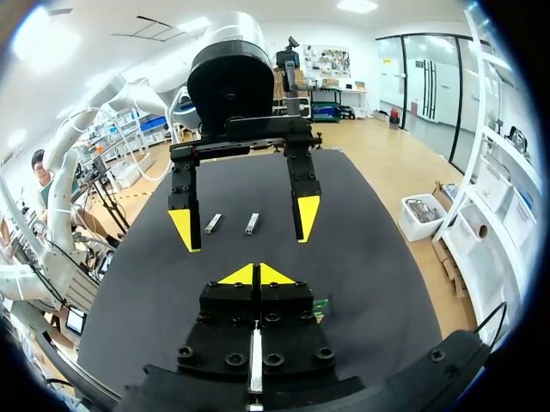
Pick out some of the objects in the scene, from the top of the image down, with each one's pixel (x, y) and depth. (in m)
1. brown cardboard box: [327, 82]; 2.809 m
2. white plastic bin: [360, 112]; 3.092 m
3. blue plastic crate: [160, 120]; 3.250 m
4. white plastic bin: [127, 177]; 2.298 m

